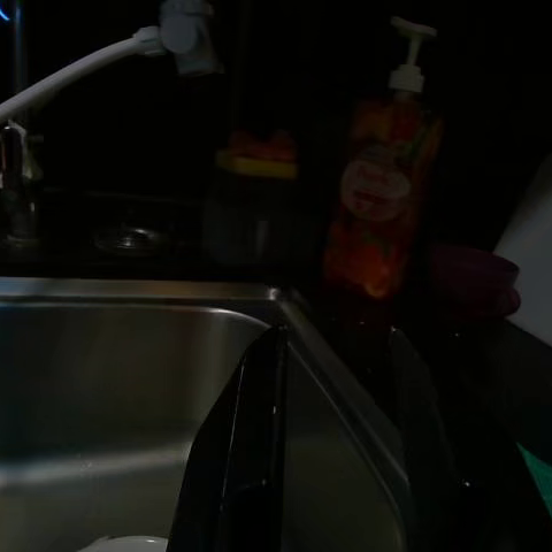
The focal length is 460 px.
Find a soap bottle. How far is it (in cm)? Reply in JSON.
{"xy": [395, 132], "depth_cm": 45.2}
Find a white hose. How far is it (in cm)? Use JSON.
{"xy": [106, 56], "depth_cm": 33.7}
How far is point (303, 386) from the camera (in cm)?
40.5
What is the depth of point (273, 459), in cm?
6.9
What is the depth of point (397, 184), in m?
0.459
